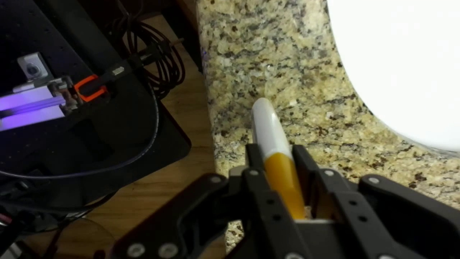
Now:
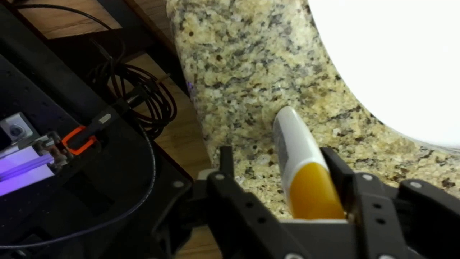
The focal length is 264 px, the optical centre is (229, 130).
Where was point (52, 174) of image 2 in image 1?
[63, 115]
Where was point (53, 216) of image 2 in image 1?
[57, 155]
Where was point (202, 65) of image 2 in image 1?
[218, 33]
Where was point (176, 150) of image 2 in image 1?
[176, 117]
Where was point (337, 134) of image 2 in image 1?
[330, 117]
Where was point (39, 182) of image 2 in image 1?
[49, 121]
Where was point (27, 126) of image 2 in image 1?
[43, 67]
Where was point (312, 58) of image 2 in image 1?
[319, 43]
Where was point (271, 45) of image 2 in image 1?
[284, 24]
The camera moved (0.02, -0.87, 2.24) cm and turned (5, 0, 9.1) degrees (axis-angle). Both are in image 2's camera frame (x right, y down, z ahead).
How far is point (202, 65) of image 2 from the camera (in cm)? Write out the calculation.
Same point in image 1: (218, 33)
Lens distortion: small
Without the rotation = (218, 33) rotated by (-5, 0, -9.1) degrees = (205, 61)
Disparity in y = 61 - 65 = -4 px, too small to triangulate
Depth: about 20.2 cm
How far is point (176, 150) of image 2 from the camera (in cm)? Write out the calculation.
Same point in image 1: (176, 117)
Lens distortion: small
Without the rotation = (176, 117) rotated by (-5, 0, -9.1) degrees = (176, 149)
Disparity in y = 149 - 150 = -1 px, too small to triangulate
Depth: about 127.6 cm
